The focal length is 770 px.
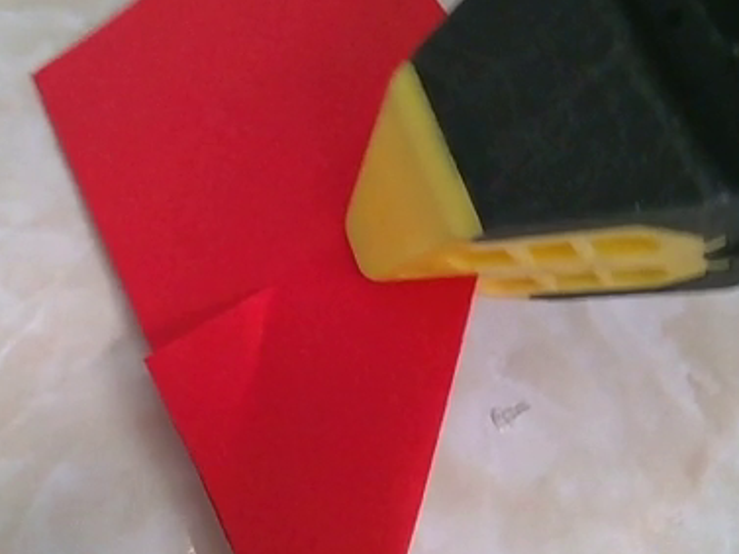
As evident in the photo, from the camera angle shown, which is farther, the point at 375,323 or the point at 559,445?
the point at 559,445

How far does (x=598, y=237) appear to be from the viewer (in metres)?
0.12

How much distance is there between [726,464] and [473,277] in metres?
0.14

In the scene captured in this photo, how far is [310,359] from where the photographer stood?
0.16m

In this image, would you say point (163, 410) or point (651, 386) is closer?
point (163, 410)

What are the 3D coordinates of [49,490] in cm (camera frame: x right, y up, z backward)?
(-6.9, -4.6, -15.9)

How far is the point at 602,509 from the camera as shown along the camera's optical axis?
0.713 feet

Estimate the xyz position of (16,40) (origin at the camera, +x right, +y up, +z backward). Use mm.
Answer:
(-99, 67, -210)

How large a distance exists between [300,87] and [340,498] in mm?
95

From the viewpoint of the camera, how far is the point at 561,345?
0.24m

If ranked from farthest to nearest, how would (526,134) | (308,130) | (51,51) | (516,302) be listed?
(516,302), (51,51), (308,130), (526,134)

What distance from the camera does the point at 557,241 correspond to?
122 mm

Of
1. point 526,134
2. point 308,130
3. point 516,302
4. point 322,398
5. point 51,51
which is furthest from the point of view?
point 516,302

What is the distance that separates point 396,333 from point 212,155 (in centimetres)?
6.7

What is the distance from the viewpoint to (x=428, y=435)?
0.15 meters

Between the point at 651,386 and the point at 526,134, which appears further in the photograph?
the point at 651,386

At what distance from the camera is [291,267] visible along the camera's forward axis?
0.17 metres

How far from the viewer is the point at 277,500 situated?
15.6 cm

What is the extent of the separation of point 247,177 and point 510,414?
99mm

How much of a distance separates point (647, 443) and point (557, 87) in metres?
0.15

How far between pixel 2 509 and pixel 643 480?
17.3 cm

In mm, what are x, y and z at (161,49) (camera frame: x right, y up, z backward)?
(-55, 60, -201)

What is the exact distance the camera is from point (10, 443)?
0.525 ft
